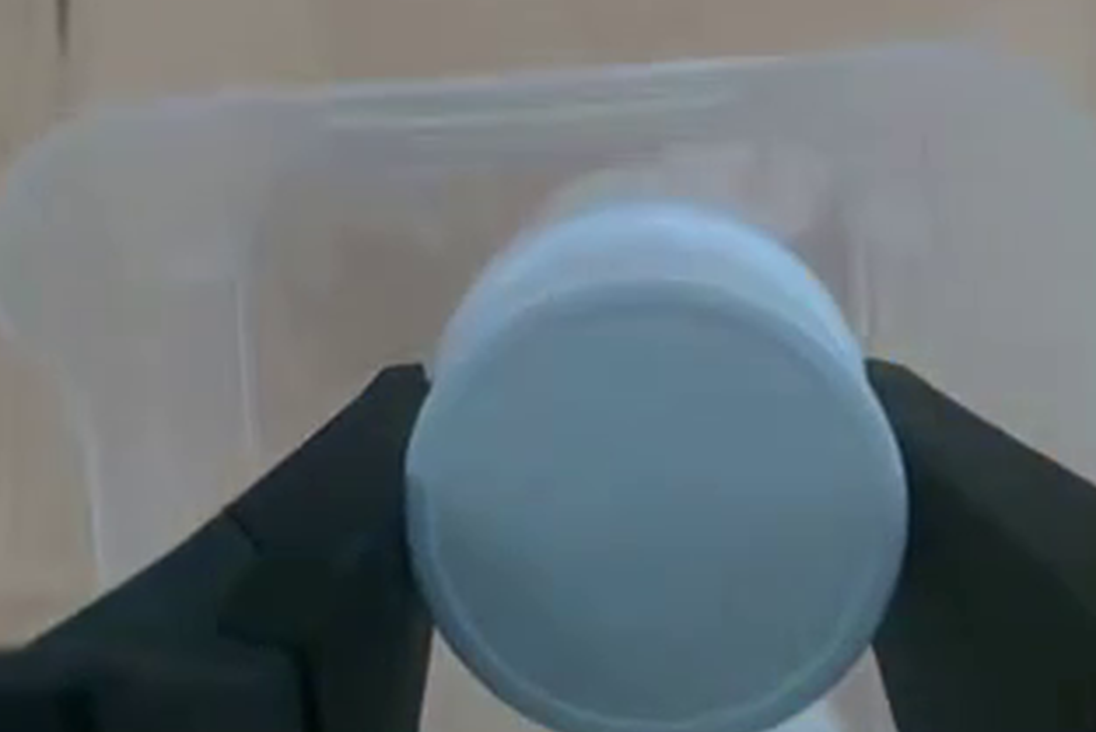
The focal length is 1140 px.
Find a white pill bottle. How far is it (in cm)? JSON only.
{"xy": [656, 509], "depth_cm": 8.0}
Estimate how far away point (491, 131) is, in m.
0.211
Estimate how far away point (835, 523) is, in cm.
8.0
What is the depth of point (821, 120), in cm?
20.6
